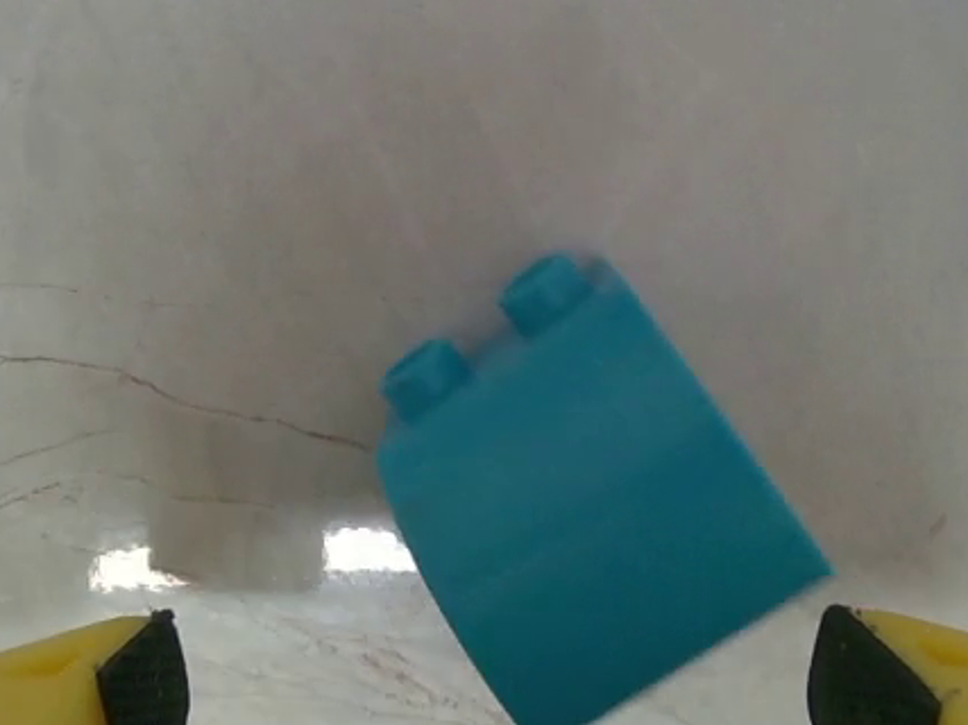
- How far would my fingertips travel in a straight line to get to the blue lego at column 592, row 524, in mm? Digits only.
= 24
